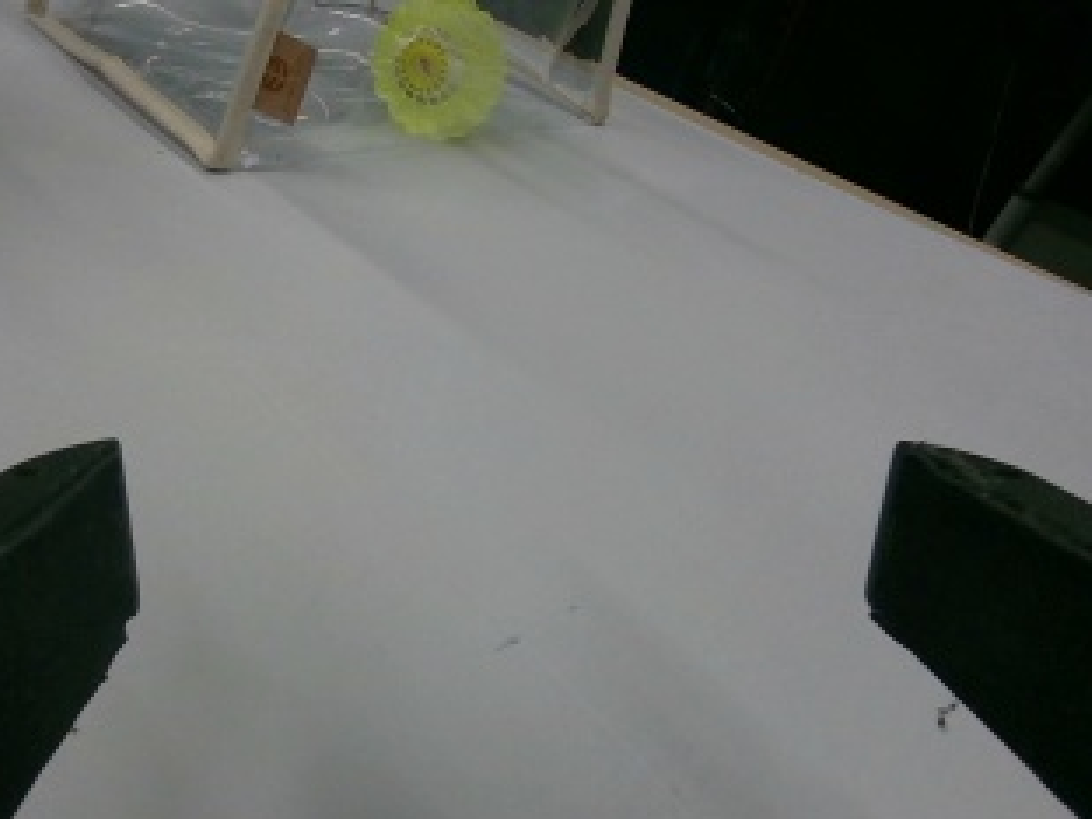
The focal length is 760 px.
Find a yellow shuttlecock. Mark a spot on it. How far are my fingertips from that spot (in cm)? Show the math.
Where the fingertips would meet: pixel (496, 463), depth ≈ 11.2 cm
Yellow shuttlecock: pixel (439, 43), depth ≈ 36.5 cm
Forward = object depth - fingertip depth = 36.5 - 11.2 = 25.3 cm
Right of the fingertips ≈ -0.7 cm
Down from the fingertips ≈ -18.7 cm
Distance = √(forward² + right² + down²) = √(25.3² + (-0.7)² + (-18.7)²) = 31.5 cm
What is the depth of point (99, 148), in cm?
30.4
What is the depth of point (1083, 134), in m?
1.301
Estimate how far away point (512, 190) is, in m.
0.345
